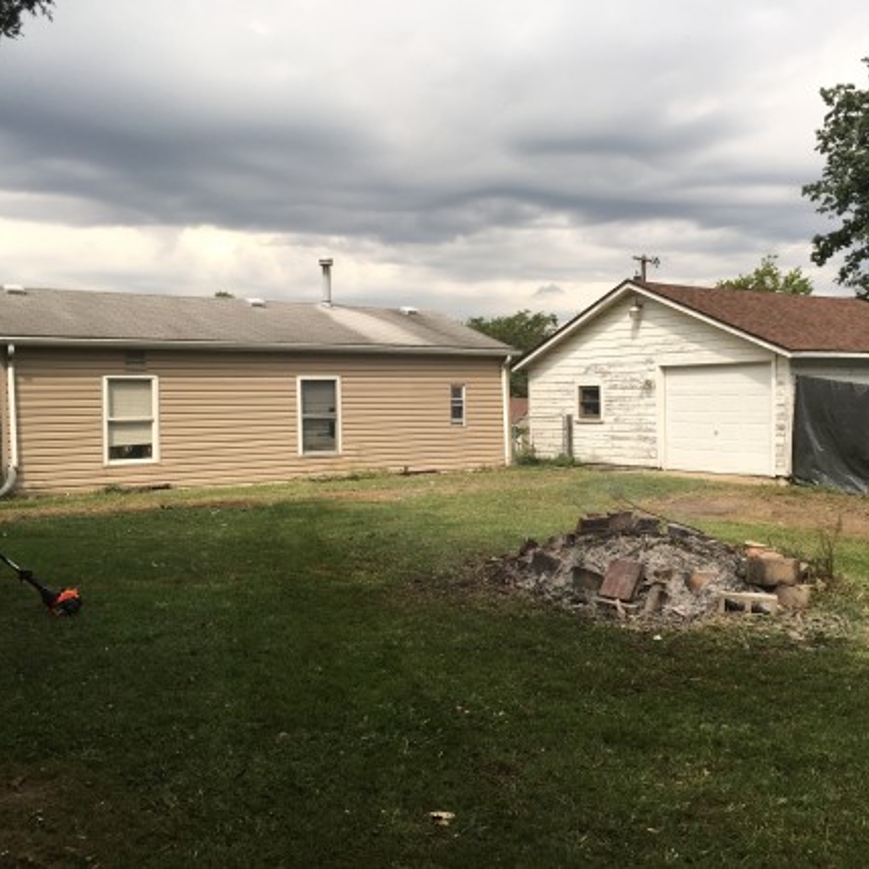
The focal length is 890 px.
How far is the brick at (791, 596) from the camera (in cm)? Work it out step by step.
Opposite edges: (775, 593), (811, 593)
Actual size ≈ 28.8 cm
Apparent size = 811 − 775 = 36 px
Distance from the camera = focal length × actual size / apparent size = 890 × 28.8 / 36 = 712.0 cm
